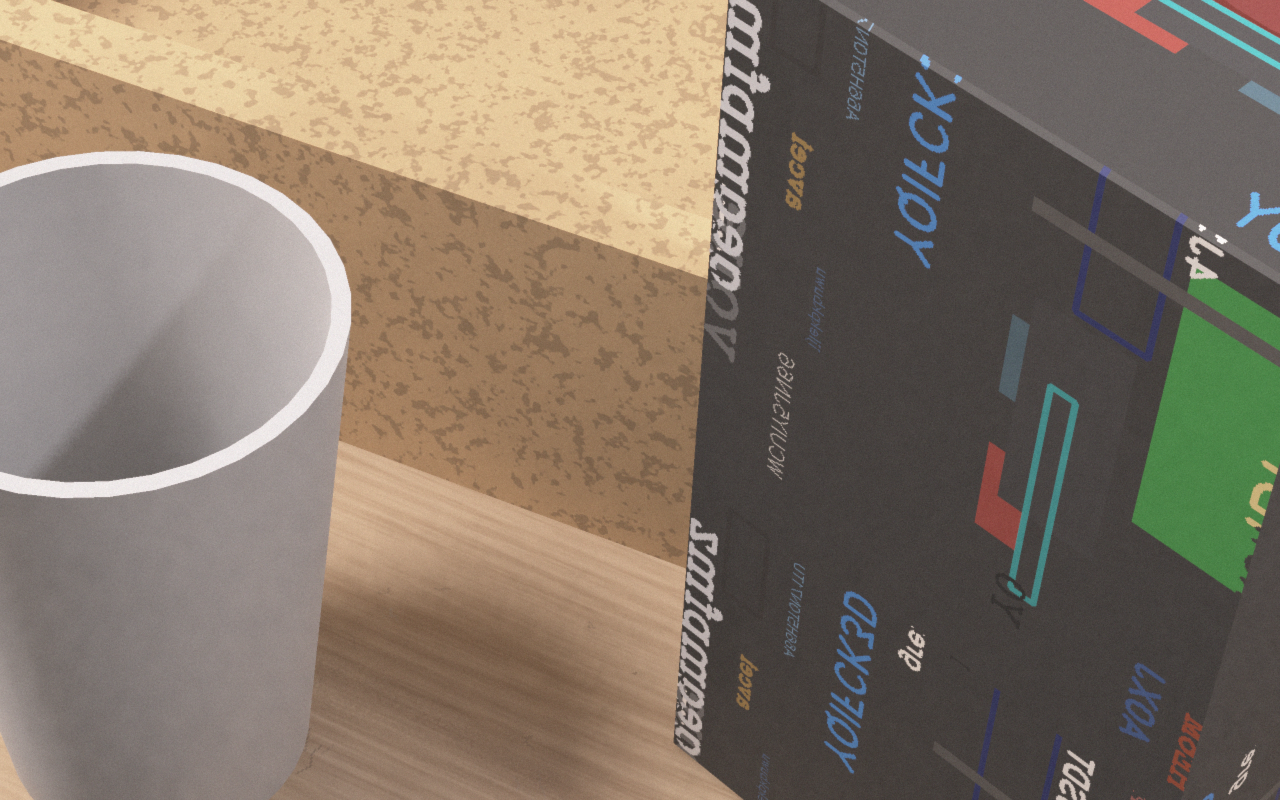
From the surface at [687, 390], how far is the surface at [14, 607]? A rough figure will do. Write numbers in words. Thirteen centimetres.
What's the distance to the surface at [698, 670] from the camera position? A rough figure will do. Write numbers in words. Forty-eight centimetres.
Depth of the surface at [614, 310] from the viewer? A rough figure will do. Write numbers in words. Forty-nine centimetres.
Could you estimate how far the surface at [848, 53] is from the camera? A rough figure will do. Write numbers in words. Thirty-seven centimetres.
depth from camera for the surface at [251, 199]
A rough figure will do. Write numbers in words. Forty-five centimetres.
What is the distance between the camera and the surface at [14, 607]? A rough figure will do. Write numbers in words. Forty-three centimetres.
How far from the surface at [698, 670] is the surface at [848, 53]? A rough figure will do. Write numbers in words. Fifteen centimetres.
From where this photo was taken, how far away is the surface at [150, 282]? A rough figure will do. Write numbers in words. Forty-seven centimetres.
